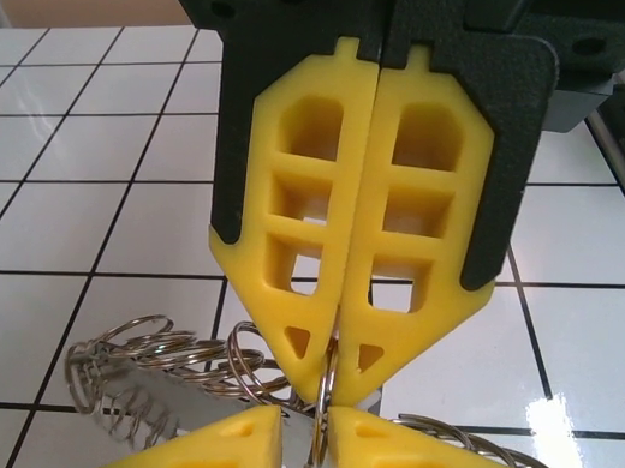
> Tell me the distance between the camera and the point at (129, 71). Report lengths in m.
0.534
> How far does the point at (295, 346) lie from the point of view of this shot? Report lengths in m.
0.090
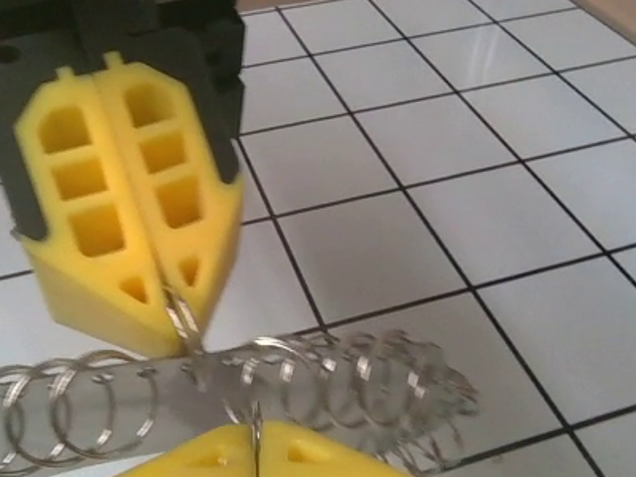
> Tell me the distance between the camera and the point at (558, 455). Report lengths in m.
0.338
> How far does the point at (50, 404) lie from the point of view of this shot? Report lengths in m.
0.113
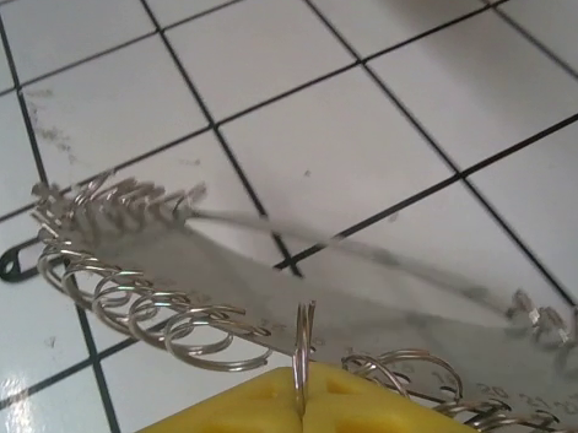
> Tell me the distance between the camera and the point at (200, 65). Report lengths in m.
0.312
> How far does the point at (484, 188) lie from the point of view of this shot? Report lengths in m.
0.247
